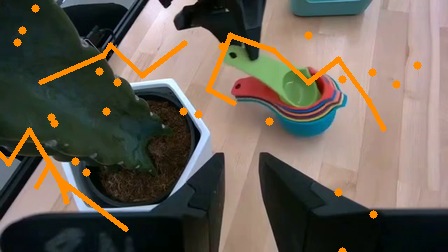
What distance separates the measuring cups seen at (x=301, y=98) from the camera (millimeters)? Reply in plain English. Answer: The measuring cups seen at (x=301, y=98) sits 284 mm from the camera.
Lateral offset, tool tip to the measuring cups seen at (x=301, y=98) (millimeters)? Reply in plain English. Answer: Measured left/right from the fingertips, the measuring cups seen at (x=301, y=98) sits 88 mm to the right.
